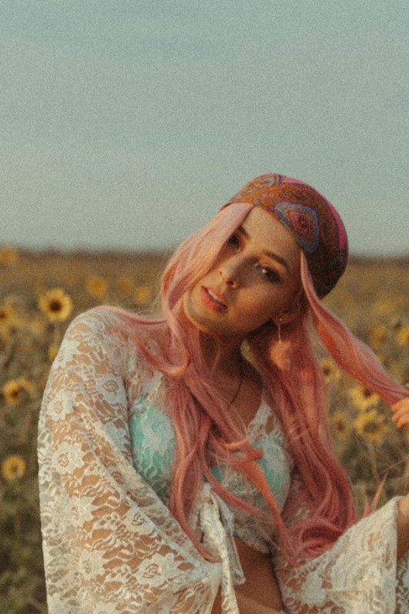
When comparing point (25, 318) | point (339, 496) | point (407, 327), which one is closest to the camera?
point (339, 496)

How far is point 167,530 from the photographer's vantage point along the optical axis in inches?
69.4

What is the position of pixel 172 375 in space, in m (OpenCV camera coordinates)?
(-0.05, 0.11, 1.93)

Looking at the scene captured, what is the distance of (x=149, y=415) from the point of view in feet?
6.19

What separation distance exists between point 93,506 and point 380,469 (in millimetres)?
1846

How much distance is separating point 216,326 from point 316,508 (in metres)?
0.38

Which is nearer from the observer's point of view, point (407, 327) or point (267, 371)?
point (267, 371)

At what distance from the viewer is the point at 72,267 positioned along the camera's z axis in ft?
43.9

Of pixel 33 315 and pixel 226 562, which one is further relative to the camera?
pixel 33 315

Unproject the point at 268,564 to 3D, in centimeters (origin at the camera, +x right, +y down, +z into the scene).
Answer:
(11, 45, 199)

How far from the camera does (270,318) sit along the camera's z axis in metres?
2.10

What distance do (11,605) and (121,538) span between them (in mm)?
1508

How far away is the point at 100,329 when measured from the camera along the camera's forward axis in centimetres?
191

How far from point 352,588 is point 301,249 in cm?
57

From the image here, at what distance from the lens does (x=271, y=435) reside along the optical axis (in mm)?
2055

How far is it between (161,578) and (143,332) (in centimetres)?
47

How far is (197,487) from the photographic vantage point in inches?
72.8

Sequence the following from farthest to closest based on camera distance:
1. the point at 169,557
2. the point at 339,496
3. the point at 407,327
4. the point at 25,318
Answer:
the point at 25,318, the point at 407,327, the point at 339,496, the point at 169,557

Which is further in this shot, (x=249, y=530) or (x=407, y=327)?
(x=407, y=327)

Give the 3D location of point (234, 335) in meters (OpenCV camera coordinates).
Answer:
(0.05, 0.05, 2.07)

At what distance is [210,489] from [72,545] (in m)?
0.24

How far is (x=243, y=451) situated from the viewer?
6.40ft

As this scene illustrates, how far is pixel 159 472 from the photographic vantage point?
72.9 inches
